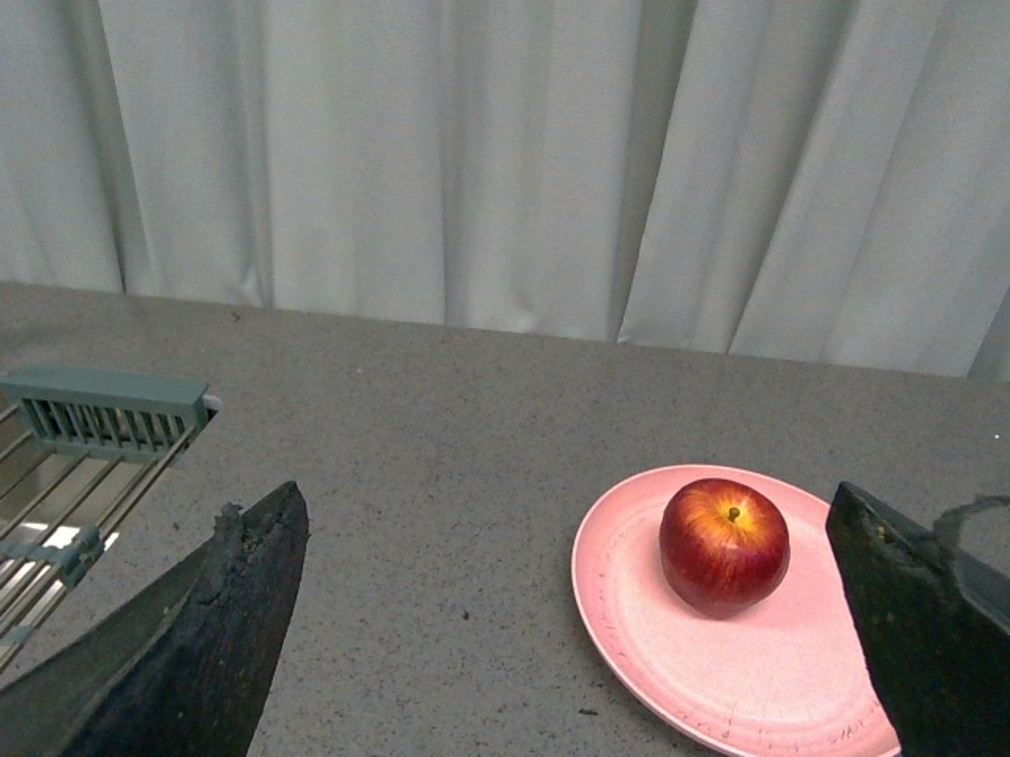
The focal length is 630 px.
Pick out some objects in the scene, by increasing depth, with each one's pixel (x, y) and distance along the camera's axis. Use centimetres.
red apple: [725, 548]; 37.3 cm
pink plate: [786, 675]; 38.0 cm
white curtain: [818, 180]; 59.1 cm
green dish rack: [81, 447]; 62.3 cm

